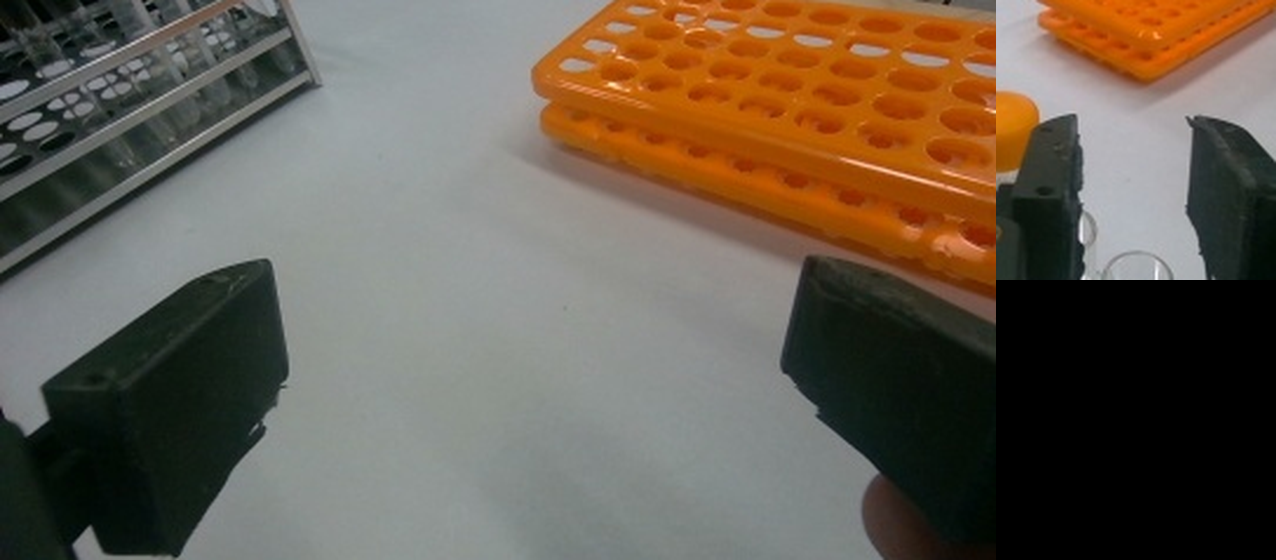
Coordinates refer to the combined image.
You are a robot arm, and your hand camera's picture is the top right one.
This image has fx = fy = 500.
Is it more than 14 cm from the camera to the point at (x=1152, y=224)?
yes

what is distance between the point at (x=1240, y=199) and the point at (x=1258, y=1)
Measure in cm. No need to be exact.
42 cm

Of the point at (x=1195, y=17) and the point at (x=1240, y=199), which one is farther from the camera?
the point at (x=1195, y=17)

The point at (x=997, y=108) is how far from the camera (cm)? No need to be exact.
11 cm

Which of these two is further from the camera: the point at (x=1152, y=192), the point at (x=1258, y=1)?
the point at (x=1258, y=1)

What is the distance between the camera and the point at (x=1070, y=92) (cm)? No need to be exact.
36 cm

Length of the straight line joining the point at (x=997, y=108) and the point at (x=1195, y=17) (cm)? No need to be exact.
29 cm

